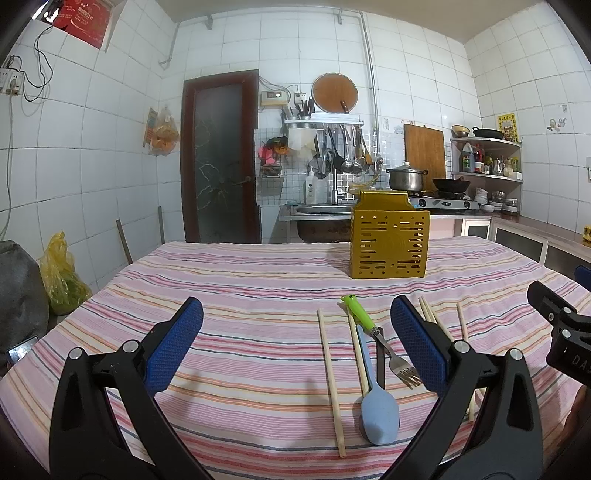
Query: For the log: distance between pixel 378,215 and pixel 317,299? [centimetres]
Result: 18.3 cm
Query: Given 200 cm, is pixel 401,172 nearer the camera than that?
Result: yes
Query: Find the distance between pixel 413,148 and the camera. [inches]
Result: 64.7 in
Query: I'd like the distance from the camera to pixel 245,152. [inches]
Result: 64.9 in
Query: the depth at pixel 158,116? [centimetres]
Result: 147.2 cm
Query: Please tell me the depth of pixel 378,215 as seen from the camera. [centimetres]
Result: 39.2 cm
